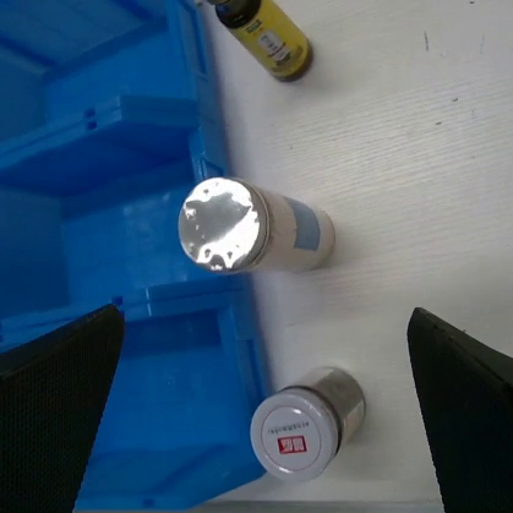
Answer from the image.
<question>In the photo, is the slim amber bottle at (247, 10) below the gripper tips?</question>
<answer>No</answer>
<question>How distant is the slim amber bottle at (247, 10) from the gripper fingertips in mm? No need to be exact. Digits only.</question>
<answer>263</answer>
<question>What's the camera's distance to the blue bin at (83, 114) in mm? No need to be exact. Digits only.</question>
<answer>381</answer>
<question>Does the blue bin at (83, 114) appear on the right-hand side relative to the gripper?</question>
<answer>No</answer>
